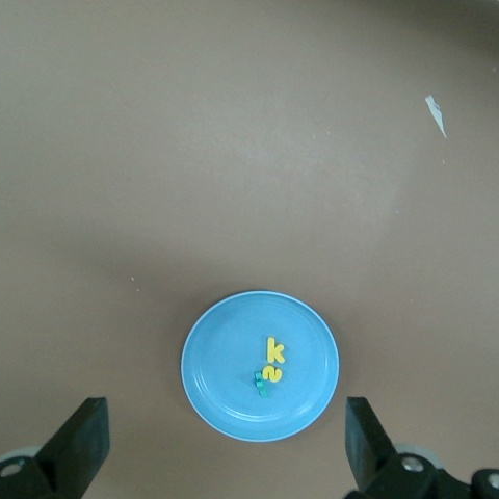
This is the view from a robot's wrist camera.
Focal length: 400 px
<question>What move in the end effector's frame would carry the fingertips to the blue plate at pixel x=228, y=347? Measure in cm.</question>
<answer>2.3 centimeters to the left, 8.9 centimeters down and 34.9 centimeters forward.</answer>
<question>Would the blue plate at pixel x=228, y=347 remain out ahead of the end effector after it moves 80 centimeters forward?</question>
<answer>No.</answer>
